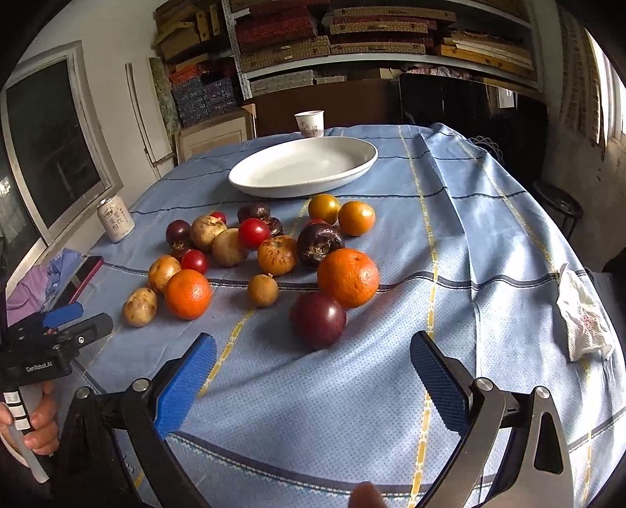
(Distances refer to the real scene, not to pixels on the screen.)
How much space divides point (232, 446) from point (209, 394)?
41 mm

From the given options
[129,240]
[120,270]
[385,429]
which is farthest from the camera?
[129,240]

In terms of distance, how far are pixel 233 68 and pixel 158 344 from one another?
1.755 meters

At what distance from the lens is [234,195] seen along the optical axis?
388 mm

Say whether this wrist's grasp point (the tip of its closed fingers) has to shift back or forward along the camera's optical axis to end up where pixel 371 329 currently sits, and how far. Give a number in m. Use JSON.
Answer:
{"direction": "forward", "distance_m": 0.032}

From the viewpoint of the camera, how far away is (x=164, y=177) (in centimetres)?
59.7

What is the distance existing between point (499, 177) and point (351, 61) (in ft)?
4.068

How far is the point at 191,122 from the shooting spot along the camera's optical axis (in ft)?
4.552

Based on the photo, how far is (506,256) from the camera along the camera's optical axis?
0.632 ft

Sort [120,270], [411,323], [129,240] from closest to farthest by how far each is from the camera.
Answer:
[411,323], [120,270], [129,240]

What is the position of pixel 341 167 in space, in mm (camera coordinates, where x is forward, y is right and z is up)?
(397, 47, 175)

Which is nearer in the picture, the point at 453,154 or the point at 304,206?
the point at 304,206

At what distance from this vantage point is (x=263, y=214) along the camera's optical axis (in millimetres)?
279

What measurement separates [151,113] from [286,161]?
1.511 m

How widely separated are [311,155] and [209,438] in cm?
49.0

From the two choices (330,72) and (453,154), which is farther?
(330,72)

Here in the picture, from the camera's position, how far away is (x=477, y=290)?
17.7 cm

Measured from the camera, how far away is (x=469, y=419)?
54 millimetres

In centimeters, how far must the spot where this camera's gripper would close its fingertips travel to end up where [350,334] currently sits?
4.4

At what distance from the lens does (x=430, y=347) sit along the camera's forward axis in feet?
0.293

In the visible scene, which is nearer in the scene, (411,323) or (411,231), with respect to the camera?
(411,323)

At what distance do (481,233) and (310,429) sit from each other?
257 mm

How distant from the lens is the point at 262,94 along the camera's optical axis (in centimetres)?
119.6

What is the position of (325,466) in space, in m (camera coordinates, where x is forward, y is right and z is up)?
(0.101, 0.006, -0.112)

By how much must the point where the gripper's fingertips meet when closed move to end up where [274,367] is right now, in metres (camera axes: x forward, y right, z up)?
(0.028, -0.030, -0.034)

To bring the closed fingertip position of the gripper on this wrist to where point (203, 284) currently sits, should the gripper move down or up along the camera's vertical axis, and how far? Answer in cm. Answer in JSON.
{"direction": "up", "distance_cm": 2.1}

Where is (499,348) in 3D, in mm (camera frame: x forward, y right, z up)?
(133, 138, -61)
